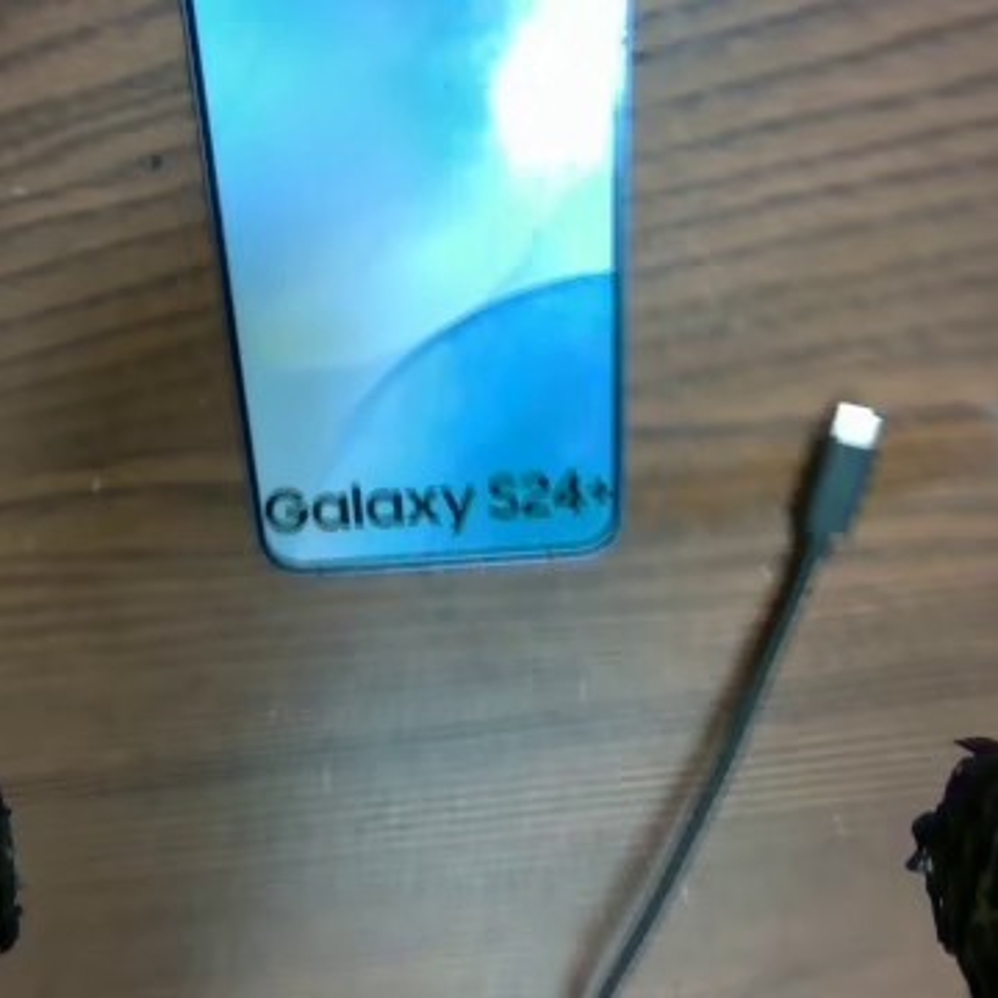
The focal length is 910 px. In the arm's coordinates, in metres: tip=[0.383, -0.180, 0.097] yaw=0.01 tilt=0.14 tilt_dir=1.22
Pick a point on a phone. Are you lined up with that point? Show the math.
Phone: pixel (417, 120)
Going straight down, the gripper lands at: (420, 518)
Error right in the picture ≈ 0.000 m
Error up in the picture ≈ 0.074 m
Picture right, in the arm's axes = (cos(yaw), sin(yaw)) = (cos(0.01), sin(0.01)) = (1.000, 0.010)
Picture up, in the arm's axes = (-sin(yaw), cos(yaw)) = (-0.010, 1.000)
Move = error right × picture right + error up × picture up = 0.000 × (1.000, 0.010) + 0.074 × (-0.010, 1.000) = (-0.001, 0.074) m
New position = tip + move = (0.383, -0.180) + (-0.001, 0.074) = (0.382, -0.106) m
Length of the move = √((-0.001)² + 0.074²) = 0.074 m
Lined up (within 0.02 m)? 0.074 ≥ 0.02, so no
